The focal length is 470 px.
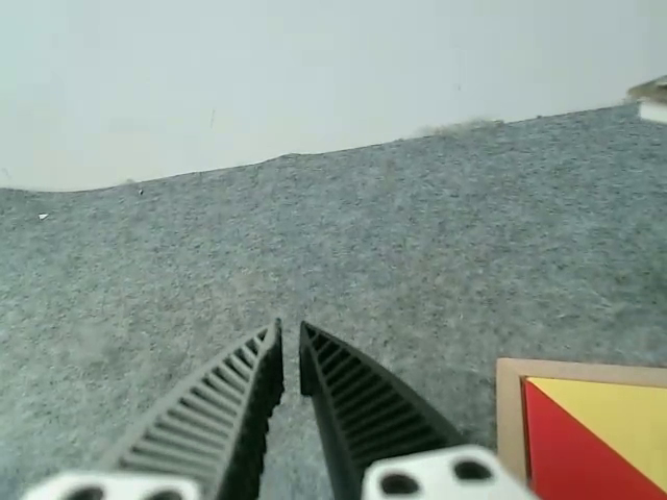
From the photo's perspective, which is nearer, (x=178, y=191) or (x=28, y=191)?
(x=178, y=191)

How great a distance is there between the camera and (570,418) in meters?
0.18

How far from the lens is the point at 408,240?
0.29 metres

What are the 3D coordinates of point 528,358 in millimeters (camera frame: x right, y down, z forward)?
(88, 46, 209)

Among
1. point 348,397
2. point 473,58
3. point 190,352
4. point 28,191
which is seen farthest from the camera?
point 28,191

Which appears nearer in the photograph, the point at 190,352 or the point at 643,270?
the point at 643,270

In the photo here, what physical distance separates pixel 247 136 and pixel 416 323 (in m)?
0.25

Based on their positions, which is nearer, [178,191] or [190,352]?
[190,352]

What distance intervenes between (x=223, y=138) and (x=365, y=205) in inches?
6.49

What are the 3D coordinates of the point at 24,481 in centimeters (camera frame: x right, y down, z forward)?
(-14.2, 10.6, 21.6)

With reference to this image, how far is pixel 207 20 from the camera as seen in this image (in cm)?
35.6

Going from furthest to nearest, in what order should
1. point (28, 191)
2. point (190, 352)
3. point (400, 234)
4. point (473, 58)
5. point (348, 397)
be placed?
point (28, 191) → point (473, 58) → point (400, 234) → point (190, 352) → point (348, 397)

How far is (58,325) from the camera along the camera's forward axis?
0.30 meters

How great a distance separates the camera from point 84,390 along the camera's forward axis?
9.93 inches

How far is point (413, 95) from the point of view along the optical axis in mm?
381

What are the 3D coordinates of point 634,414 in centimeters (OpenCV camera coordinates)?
(11.6, 6.1, 17.9)

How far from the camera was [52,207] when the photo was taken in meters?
0.42

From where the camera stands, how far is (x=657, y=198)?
0.26 metres

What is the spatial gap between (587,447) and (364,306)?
12.0 cm

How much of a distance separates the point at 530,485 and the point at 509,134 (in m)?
0.26

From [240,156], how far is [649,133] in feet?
1.03

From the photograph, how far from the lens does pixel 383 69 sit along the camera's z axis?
37.0cm

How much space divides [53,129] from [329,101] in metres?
0.25
